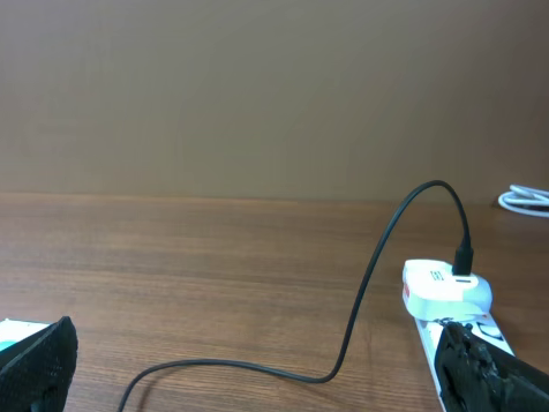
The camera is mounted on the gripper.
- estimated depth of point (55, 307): 38.6cm
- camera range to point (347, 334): 34.8cm
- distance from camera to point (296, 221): 56.3cm
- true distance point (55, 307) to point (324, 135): 42.9cm
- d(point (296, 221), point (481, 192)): 30.0cm
